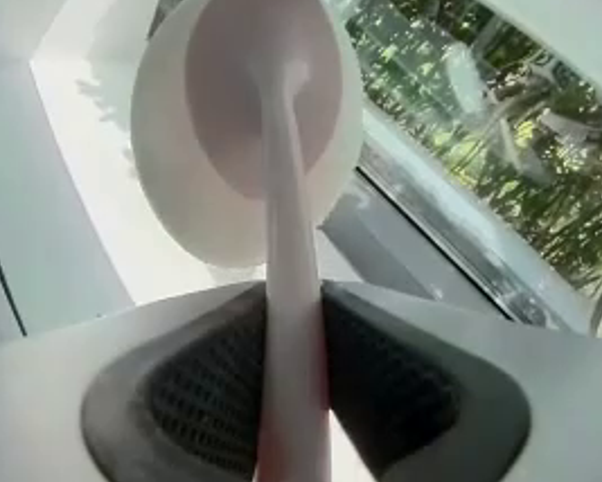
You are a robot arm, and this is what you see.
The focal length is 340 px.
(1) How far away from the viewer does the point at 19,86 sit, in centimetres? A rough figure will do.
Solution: 27cm.
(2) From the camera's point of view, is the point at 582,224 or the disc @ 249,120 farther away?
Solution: The point at 582,224.
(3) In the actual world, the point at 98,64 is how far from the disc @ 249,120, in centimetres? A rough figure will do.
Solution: 38cm.
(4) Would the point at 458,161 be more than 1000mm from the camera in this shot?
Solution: No.
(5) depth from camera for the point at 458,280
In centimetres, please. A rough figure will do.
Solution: 38cm.
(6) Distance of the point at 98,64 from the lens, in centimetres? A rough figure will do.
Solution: 36cm.
